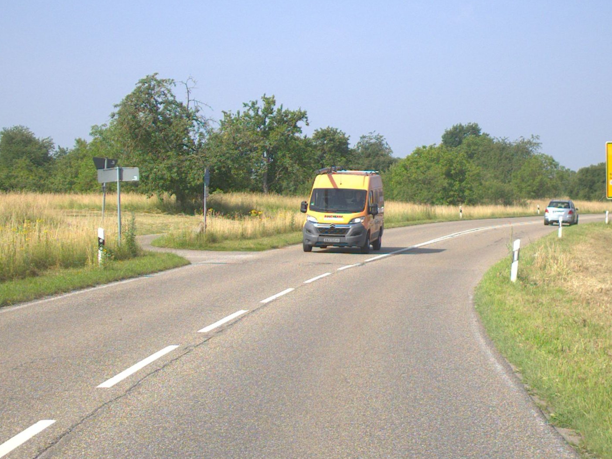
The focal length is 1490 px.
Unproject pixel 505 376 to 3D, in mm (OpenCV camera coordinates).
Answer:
(1879, 1377, 14071)

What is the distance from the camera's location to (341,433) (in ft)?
33.8

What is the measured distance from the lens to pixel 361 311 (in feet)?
74.2

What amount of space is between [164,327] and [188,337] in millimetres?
1698

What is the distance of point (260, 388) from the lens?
506 inches

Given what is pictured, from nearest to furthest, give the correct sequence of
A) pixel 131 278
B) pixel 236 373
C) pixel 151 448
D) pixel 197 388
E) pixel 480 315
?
pixel 151 448, pixel 197 388, pixel 236 373, pixel 480 315, pixel 131 278

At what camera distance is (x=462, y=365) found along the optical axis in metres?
14.9

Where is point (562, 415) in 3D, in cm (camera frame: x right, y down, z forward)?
(201, 144, 1166)

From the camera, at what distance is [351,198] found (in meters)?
48.5

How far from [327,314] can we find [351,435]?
11938 mm

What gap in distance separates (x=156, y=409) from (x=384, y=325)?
892cm

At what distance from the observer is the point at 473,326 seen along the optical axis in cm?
2013

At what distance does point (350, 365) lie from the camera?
48.4 ft

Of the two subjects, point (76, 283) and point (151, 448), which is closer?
point (151, 448)

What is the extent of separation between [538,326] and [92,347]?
5384 millimetres

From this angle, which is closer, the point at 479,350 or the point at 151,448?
the point at 151,448

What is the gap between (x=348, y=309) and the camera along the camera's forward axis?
2306cm

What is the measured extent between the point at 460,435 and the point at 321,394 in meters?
2.24

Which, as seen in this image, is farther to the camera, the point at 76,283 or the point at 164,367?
the point at 76,283

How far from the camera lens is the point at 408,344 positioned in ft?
57.0

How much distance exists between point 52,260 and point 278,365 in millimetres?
17601

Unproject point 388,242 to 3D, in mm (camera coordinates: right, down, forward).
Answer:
(2763, 413, 50020)

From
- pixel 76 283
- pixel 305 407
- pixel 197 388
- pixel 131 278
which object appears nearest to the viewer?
pixel 305 407
